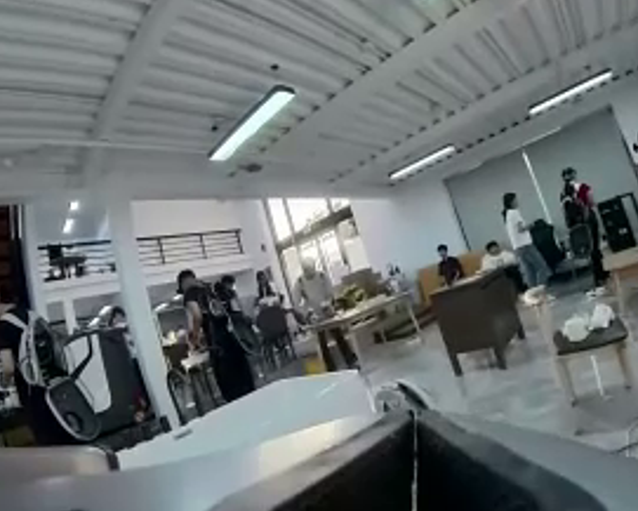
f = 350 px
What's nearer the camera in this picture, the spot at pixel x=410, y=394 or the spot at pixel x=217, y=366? The spot at pixel x=410, y=394, by the look of it.
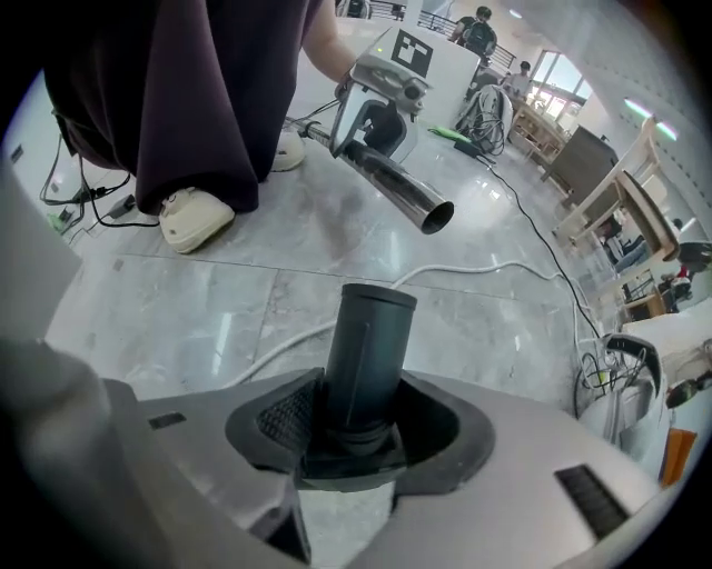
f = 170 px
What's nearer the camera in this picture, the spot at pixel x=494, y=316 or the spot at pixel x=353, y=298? The spot at pixel x=353, y=298, by the look of it.
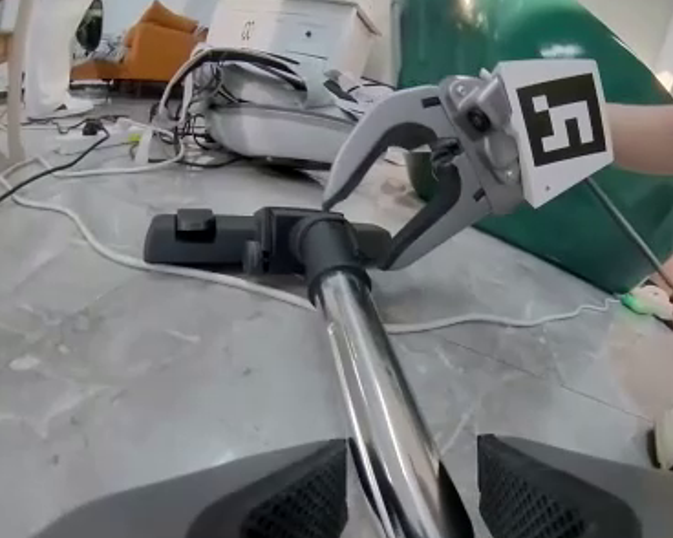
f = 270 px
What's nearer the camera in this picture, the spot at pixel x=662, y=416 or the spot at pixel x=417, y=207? The spot at pixel x=662, y=416, by the look of it.
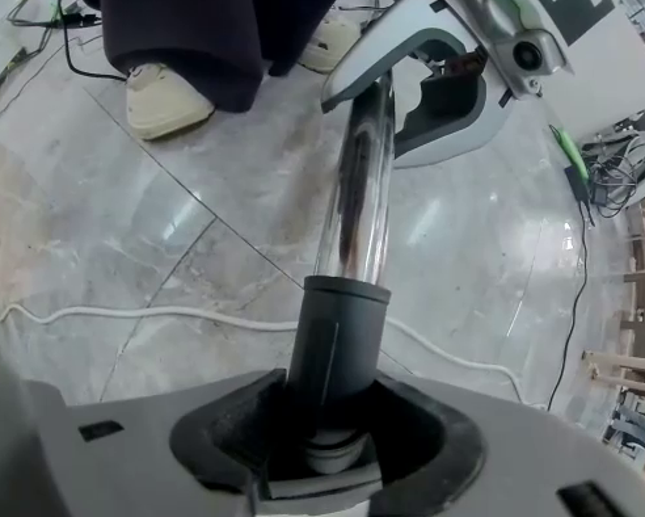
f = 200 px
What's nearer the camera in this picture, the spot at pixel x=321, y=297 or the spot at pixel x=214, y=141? The spot at pixel x=321, y=297, by the look of it.
